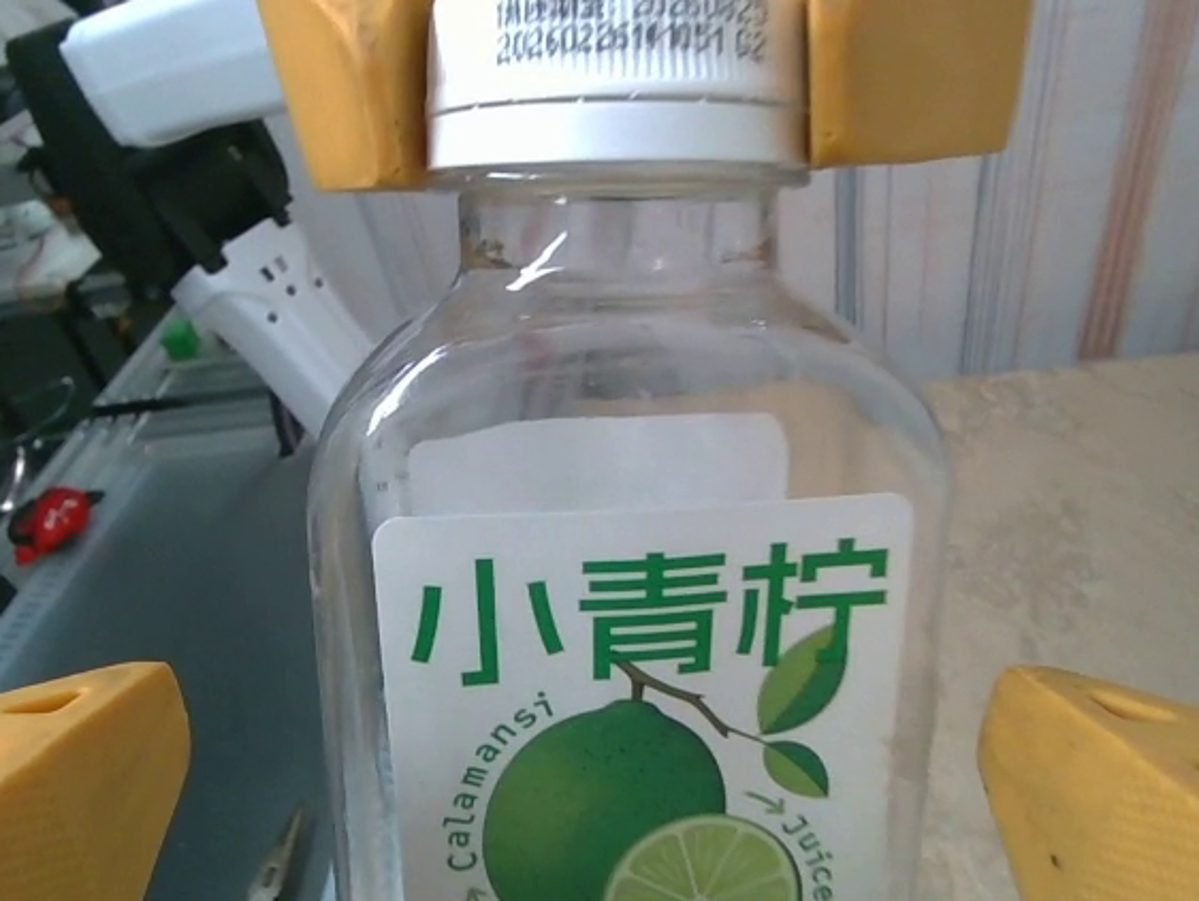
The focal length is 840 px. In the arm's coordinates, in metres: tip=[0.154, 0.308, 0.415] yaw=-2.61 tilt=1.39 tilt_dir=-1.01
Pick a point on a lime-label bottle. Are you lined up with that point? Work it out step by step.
Lime-label bottle: at (630, 496)
Where the gripper would land if lowered vertically: (581, 703)
Error right in the picture ≈ 0.010 m
Error up in the picture ≈ 0.002 m
Picture right, in the arm's axes = (cos(yaw), sin(yaw)) = (cos(-2.61), sin(-2.61)) = (-0.862, -0.507)
Picture up, in the arm's axes = (-sin(yaw), cos(yaw)) = (0.507, -0.862)
Move = error right × picture right + error up × picture up = 0.010 × (-0.862, -0.507) + 0.002 × (0.507, -0.862) = (-0.008, -0.007) m
Target = tip + move = (0.154, 0.308) + (-0.008, -0.007) = (0.146, 0.301) m
Length of the move = √((-0.008)² + (-0.007)²) = 0.011 m
Lined up (within 0.02 m)? 0.011 < 0.02, so yes
